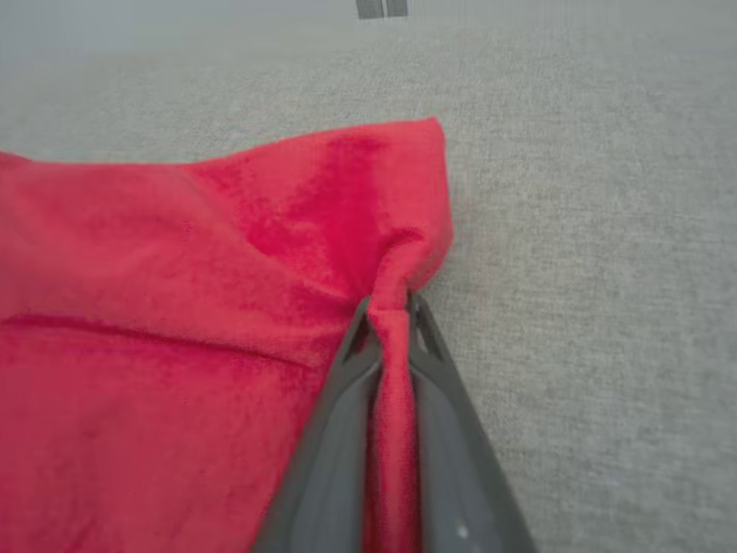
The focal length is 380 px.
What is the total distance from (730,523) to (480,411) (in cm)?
5.8

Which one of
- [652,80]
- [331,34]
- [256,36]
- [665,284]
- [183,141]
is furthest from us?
[256,36]

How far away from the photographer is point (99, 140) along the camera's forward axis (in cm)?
22.6

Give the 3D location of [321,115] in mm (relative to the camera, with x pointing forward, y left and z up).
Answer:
(194, 24, 82)

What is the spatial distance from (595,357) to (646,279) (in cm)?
3.2

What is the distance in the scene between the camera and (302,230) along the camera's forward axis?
123mm

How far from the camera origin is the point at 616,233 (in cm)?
12.3

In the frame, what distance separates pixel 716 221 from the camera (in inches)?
4.69

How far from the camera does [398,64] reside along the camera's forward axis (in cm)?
21.7

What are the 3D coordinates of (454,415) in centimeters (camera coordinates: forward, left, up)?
(6.5, -1.5, -2.4)

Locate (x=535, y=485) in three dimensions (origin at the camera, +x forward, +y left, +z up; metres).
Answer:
(0.089, -0.040, -0.050)

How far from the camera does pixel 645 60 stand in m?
0.18

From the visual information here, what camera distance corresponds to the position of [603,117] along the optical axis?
159mm

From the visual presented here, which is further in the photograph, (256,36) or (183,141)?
(256,36)

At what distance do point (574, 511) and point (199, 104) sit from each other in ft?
0.85

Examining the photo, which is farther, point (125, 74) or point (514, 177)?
point (125, 74)

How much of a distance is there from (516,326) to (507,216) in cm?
4.4

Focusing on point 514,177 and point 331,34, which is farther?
point 331,34

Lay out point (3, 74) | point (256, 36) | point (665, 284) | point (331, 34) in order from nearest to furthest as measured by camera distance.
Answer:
1. point (665, 284)
2. point (331, 34)
3. point (256, 36)
4. point (3, 74)

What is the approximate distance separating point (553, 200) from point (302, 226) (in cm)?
9.0

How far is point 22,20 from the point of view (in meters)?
0.70

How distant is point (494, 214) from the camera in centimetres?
13.6

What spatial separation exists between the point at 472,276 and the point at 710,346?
0.07 m
